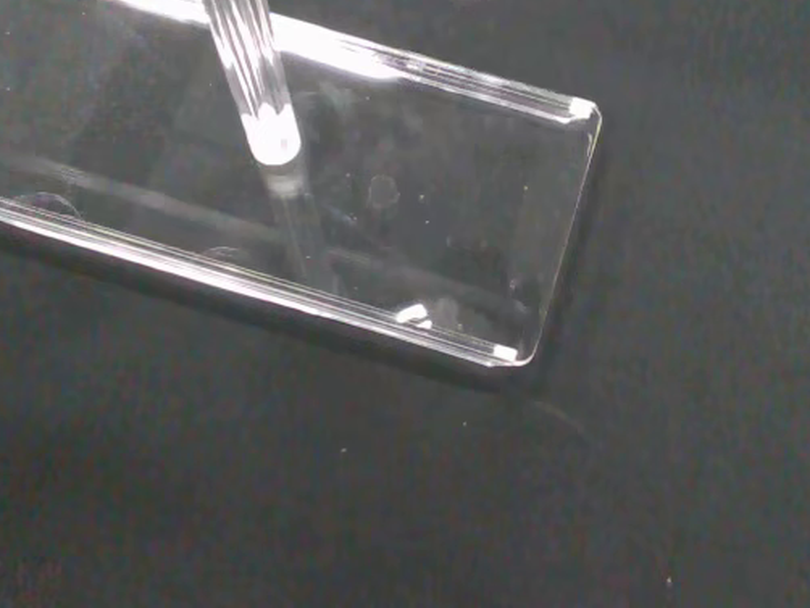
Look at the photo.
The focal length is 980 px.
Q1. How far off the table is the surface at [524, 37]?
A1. About 0.0 in.

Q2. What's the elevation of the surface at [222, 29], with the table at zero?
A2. About 3.0 in.

